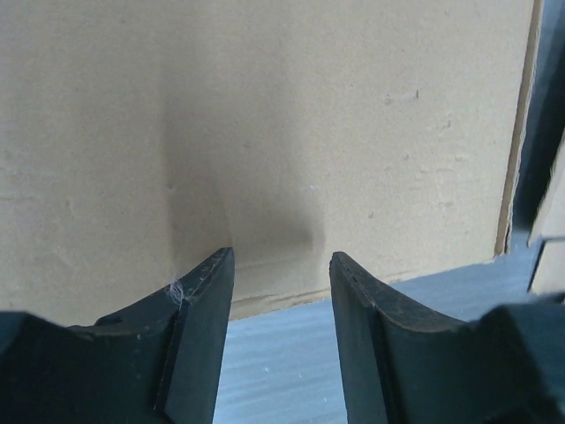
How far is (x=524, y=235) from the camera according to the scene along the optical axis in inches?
11.80

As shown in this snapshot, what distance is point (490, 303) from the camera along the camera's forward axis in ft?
1.01

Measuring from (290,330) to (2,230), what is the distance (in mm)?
177

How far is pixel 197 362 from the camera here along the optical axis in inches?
3.56

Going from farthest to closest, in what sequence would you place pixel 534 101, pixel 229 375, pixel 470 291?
1. pixel 470 291
2. pixel 534 101
3. pixel 229 375

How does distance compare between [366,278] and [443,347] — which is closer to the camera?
[443,347]

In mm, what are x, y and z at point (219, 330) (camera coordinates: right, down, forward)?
(-22, 41, 120)

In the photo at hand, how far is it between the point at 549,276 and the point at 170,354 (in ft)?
1.24

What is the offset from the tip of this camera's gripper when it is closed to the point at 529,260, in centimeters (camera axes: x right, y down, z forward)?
(22.7, 2.5, 16.2)

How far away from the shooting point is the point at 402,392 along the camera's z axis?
0.06m

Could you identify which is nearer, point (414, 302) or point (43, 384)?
point (43, 384)

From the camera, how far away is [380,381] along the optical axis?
71 mm

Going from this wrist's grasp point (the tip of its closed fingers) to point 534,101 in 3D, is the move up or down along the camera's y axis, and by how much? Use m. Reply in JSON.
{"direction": "up", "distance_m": 0.102}

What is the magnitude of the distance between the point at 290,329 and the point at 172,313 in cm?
17.8

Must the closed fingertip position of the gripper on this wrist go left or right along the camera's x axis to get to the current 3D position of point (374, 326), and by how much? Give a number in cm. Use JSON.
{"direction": "right", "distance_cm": 2.3}

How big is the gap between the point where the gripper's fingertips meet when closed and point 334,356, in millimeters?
154

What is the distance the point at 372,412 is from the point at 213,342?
0.05m

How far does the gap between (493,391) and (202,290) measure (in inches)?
2.94

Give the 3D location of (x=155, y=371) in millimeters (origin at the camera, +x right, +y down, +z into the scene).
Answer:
(-23, 29, 62)

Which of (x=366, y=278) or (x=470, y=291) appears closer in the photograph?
(x=366, y=278)

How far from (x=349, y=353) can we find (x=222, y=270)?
5.2 cm

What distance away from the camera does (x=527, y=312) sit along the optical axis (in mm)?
35

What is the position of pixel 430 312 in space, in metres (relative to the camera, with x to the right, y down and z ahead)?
(0.034, 0.023, 0.080)

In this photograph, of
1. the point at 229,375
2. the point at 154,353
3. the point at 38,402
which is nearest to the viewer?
the point at 38,402

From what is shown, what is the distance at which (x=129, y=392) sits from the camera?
0.191 feet

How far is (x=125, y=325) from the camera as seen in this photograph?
67mm

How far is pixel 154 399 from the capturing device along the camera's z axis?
67mm
